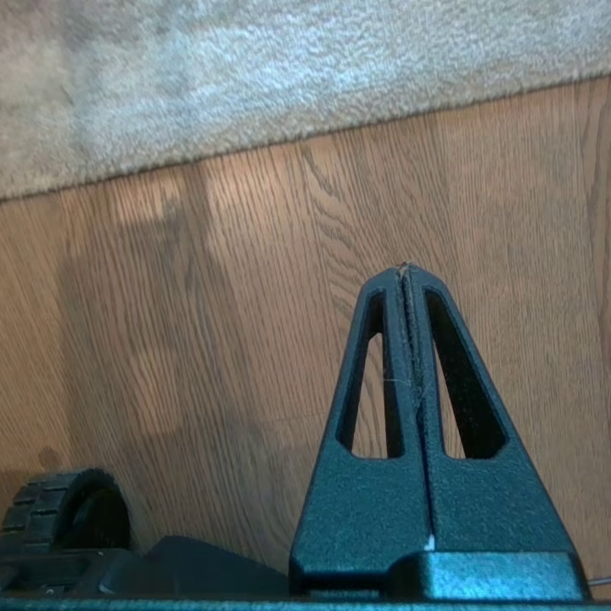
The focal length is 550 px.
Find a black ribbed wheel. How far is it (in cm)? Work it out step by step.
Pixel: (68, 514)
Edges: (5, 515), (125, 507)
Size in the image = √((125 - 5)² + (515 - 507)²) = 120 px
True size ≈ 11.3 cm
Distance from the camera = focal length × true size / size in the image = 550 × 11.3 / 120 = 51.8 cm
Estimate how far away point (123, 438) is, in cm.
58.3
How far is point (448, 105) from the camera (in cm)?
48.7
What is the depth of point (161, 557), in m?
0.53
